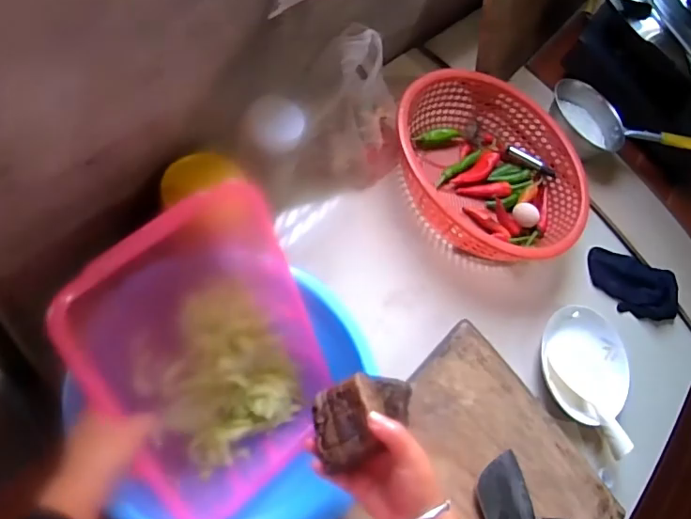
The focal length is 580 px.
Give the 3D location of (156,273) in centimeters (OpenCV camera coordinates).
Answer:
(-18.1, 1.2, 53.5)

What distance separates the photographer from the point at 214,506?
563mm

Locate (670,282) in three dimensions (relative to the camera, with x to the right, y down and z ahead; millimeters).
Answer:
(619, 22, 960)

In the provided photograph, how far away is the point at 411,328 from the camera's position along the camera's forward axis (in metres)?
0.770

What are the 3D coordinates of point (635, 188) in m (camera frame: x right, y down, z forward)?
(0.589, -0.151, 1.047)

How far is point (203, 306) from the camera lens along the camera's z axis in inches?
21.80

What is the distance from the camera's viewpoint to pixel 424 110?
923mm

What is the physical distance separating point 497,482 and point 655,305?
0.486 m

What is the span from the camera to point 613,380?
82.8 centimetres

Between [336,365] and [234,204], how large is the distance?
21.5cm

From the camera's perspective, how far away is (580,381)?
81.1 cm

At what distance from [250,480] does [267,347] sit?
149mm

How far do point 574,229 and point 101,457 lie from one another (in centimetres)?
72.8

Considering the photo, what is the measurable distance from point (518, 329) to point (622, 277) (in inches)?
10.29

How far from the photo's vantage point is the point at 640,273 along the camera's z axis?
37.52 inches

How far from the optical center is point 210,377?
0.573 m

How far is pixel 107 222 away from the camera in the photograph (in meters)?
0.595
